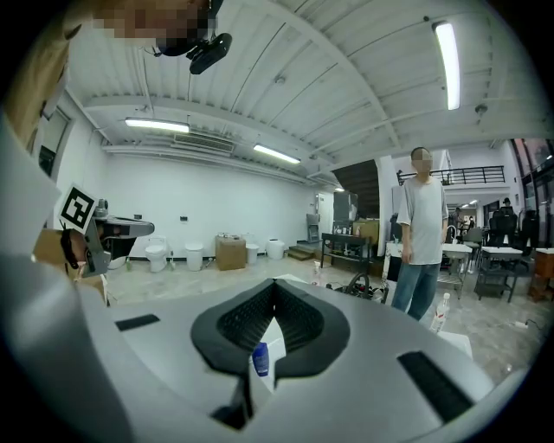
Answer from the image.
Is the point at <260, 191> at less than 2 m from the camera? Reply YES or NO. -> NO
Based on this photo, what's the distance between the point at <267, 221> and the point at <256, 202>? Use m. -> From the point at <267, 221> to the point at <256, 202> it is 0.68 m.
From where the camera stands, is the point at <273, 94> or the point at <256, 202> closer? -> Of the point at <273, 94> and the point at <256, 202>, the shallower in depth is the point at <273, 94>.
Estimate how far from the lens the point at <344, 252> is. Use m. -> Looking through the camera, the point at <344, 252> is about 2.79 m away.
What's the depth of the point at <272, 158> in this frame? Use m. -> Relative to the camera, the point at <272, 158> sits at a depth of 3.51 m.
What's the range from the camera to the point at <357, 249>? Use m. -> As far as I can tell, the point at <357, 249> is 2.87 m from the camera.
